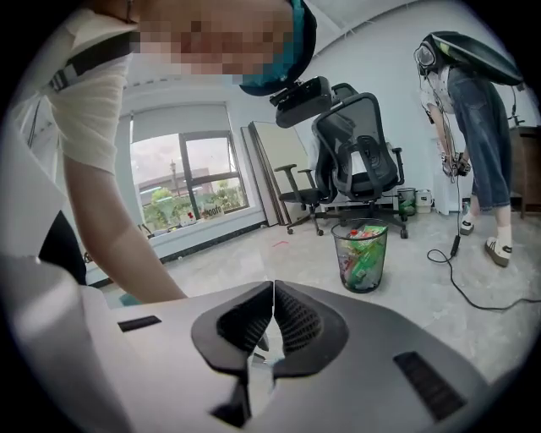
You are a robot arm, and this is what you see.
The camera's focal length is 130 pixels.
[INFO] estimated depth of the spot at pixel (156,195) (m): 1.63
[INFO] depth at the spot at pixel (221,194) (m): 2.23
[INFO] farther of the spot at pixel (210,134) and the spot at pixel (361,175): spot at pixel (210,134)
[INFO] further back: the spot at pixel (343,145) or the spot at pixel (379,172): spot at pixel (343,145)
